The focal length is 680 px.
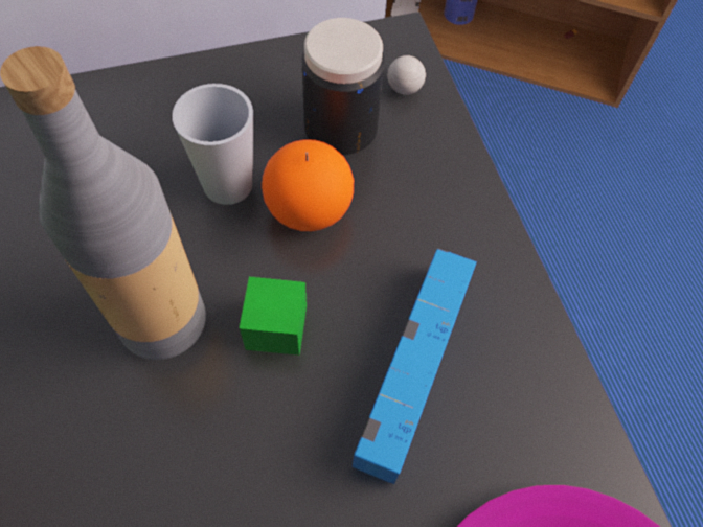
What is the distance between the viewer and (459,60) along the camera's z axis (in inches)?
73.65

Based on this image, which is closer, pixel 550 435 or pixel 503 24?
pixel 550 435

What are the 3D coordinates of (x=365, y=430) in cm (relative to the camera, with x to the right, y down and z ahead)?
(1.1, 12.7, 51.4)

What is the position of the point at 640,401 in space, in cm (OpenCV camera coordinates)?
(61.4, 29.2, 142.6)

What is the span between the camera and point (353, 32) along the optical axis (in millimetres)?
611

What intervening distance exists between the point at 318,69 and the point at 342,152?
105 millimetres

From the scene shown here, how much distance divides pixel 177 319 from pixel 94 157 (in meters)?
0.184

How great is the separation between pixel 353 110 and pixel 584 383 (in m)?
0.320

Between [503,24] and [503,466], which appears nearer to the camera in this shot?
[503,466]

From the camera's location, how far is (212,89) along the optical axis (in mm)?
594

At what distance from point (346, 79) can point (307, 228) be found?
13.6 centimetres

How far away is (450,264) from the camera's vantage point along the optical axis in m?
0.586

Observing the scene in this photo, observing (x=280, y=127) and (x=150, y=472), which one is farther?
(x=280, y=127)

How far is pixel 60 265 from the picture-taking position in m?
0.620

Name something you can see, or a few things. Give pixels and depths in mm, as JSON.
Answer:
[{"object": "jar", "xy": [342, 84], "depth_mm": 602}, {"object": "block", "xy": [273, 316], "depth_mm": 551}, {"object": "box", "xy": [413, 368], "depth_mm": 539}, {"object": "cup", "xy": [213, 123], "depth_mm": 627}]

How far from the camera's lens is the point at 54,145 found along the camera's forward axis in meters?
0.362

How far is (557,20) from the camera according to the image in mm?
1952

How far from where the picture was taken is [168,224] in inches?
18.06
